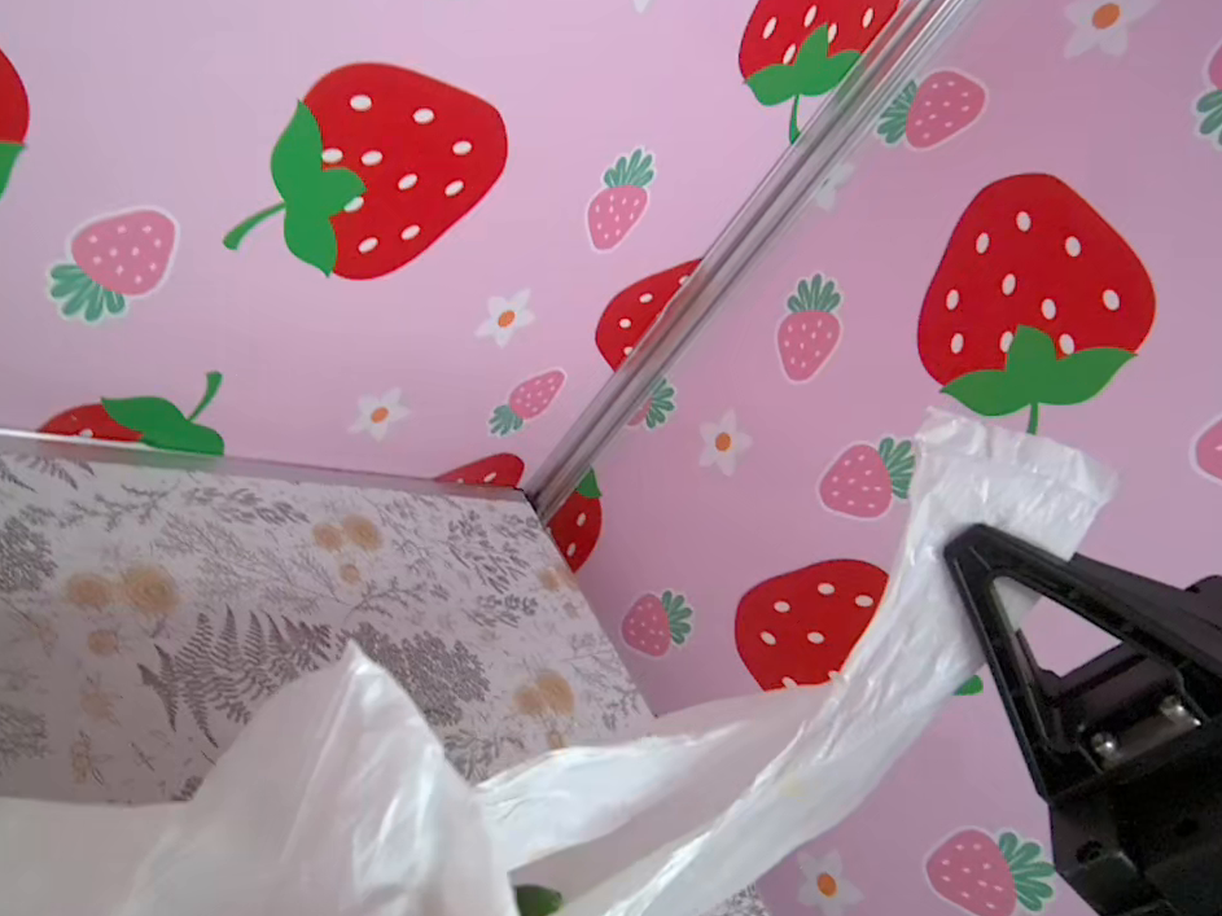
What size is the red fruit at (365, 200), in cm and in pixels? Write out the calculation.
Physical span ≈ 16.0 cm
Edge pixels: (327, 272), (432, 77)
Span in pixels = sqrt((432 - 327)^2 + (272 - 77)^2) = 221 px
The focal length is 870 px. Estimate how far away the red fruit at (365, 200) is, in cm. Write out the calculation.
Depth = focal length * physical span / span in pixels = 870 * 16.0 / 221 = 63.0 cm
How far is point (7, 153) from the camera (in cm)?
52.0
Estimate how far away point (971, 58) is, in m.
0.754
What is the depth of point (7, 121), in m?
0.509
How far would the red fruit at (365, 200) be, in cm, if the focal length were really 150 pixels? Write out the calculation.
Depth = focal length * physical span / span in pixels = 150 * 16.0 / 221 = 10.9 cm
